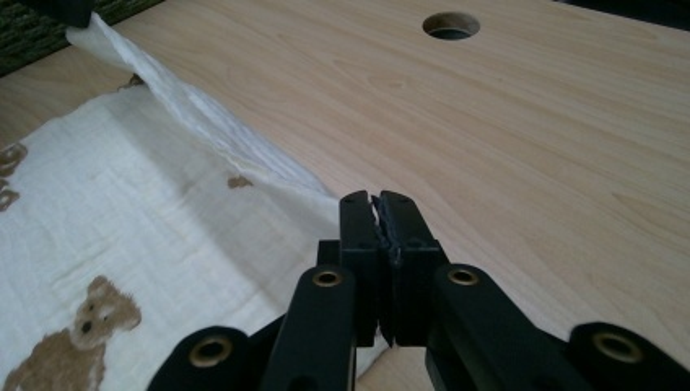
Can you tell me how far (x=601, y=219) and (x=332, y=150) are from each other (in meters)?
0.158

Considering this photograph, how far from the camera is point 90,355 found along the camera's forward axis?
0.166m

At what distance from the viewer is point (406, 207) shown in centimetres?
9.3

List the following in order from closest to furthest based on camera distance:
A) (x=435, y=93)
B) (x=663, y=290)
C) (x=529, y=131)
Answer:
(x=663, y=290)
(x=529, y=131)
(x=435, y=93)

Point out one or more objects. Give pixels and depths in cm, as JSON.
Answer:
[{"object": "cloth", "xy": [122, 220], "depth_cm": 21.4}]

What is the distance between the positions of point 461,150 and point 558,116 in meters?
0.074

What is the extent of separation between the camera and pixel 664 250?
174 mm

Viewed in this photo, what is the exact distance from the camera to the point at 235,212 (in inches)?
8.28

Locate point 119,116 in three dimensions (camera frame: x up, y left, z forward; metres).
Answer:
(0.062, 0.178, 0.278)

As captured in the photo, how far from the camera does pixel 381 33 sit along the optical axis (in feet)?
1.043

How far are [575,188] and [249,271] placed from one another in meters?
0.187

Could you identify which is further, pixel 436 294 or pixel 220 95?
pixel 220 95

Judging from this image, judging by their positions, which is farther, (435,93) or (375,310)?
(435,93)

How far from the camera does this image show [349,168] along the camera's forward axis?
224 mm

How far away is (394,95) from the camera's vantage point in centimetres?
26.4

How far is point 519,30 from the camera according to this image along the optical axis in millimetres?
303

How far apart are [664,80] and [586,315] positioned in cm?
19.9

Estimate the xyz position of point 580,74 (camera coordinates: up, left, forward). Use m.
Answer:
(0.090, -0.175, 0.260)
